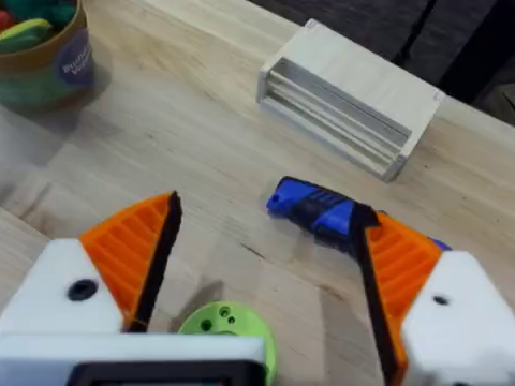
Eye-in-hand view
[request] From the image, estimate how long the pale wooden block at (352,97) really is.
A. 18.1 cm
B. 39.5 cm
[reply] A
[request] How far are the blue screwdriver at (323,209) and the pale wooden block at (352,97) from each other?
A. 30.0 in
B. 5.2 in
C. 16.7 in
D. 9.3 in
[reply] B
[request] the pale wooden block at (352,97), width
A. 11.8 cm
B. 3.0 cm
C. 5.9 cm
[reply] A
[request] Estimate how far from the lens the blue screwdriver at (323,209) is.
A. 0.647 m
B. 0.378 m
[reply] B
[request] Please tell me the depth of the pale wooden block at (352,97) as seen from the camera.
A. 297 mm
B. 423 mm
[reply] B
